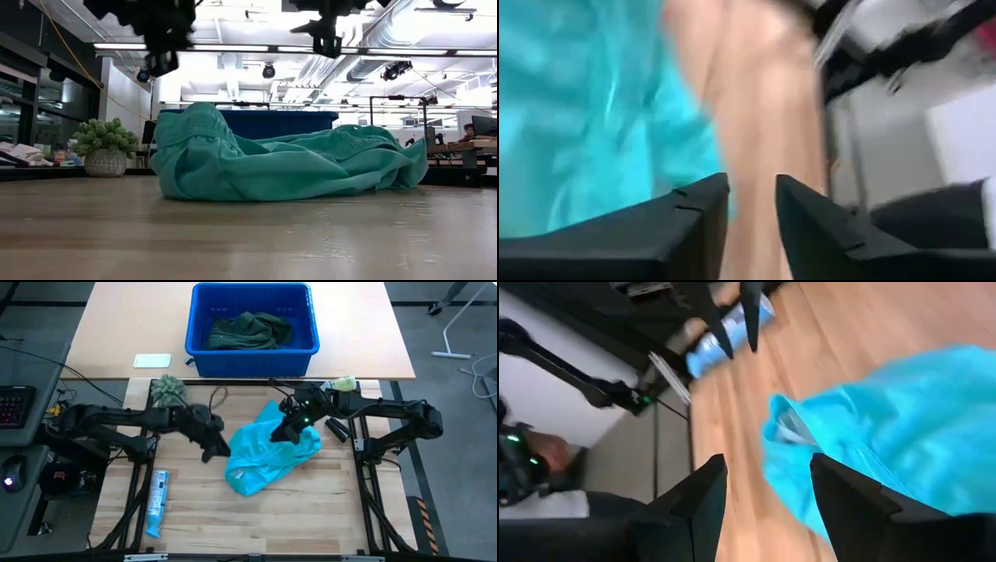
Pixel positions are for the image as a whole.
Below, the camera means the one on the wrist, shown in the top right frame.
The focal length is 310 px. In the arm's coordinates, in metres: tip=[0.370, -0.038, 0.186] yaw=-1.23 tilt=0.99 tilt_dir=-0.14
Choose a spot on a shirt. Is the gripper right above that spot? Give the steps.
Shirt: pixel (532, 84)
Going straight down, the gripper lands at: (598, 247)
Offset right in the image ≈ -0.082 m
Offset up in the image ≈ 0.127 m
Image right, in the arm's axes = (cos(yaw), sin(yaw)) = (cos(-1.23), sin(-1.23)) = (0.334, -0.942)
Image up, in the arm's axes = (-sin(yaw), cos(yaw)) = (0.942, 0.334)
Move = offset right · image right + offset up · image up = -0.082 · (0.334, -0.942) + 0.127 · (0.942, 0.334) = (0.092, 0.120) m
Target = tip + move = (0.370, -0.038) + (0.092, 0.120) = (0.462, 0.082) m
Distance to move = √(0.092² + 0.120²) = 0.151 m
Lined up (within 0.02 m)? 0.151 ≥ 0.02, so no
